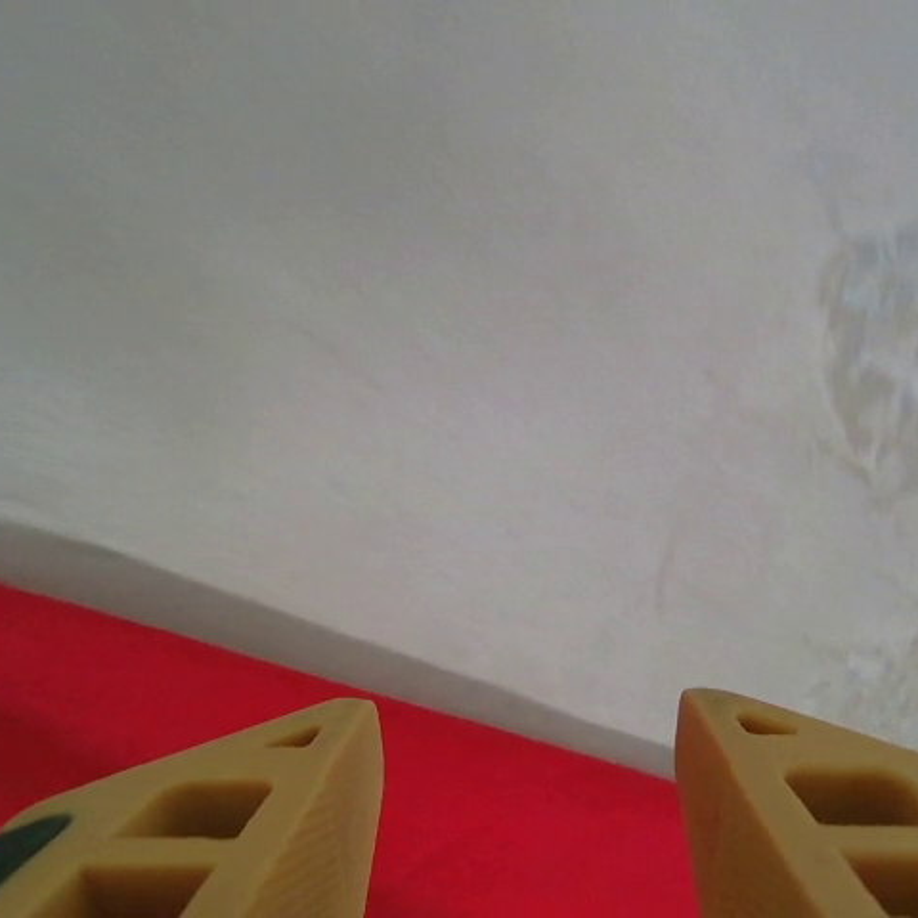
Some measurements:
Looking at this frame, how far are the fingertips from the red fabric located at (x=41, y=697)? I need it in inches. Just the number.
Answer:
3.6
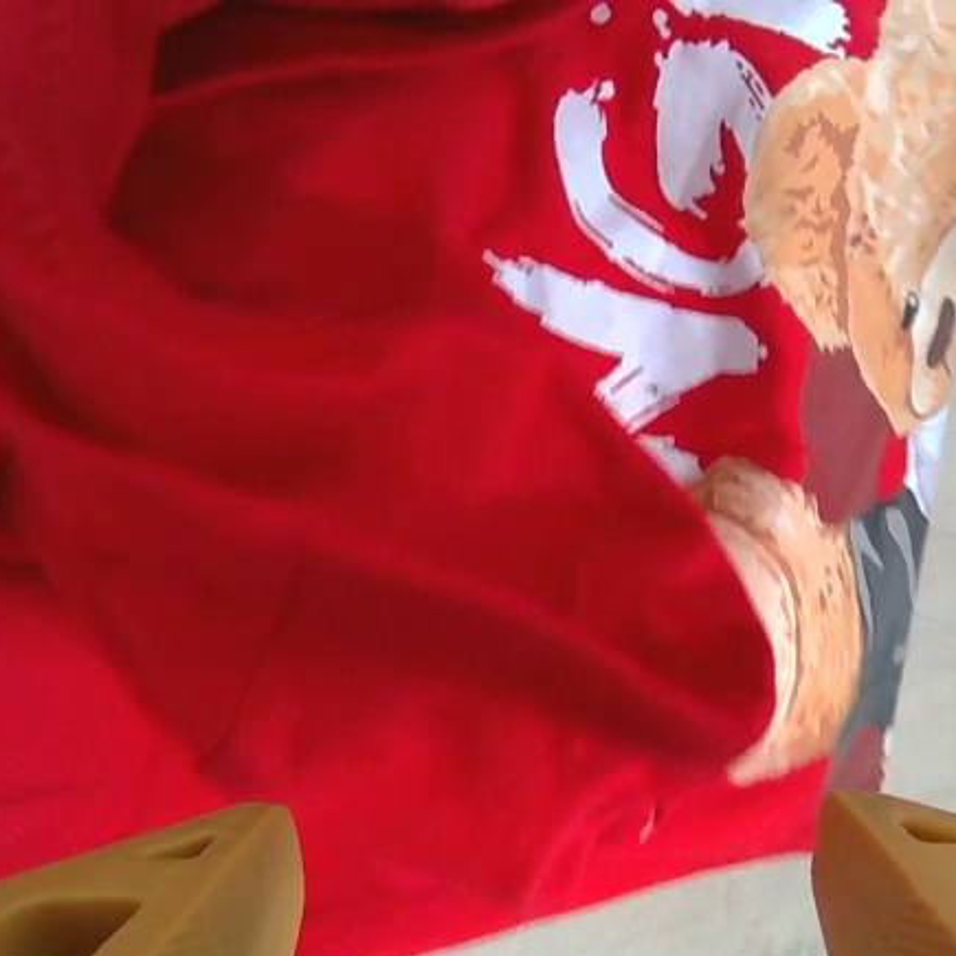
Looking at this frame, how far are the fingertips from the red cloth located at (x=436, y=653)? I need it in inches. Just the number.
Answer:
1.2
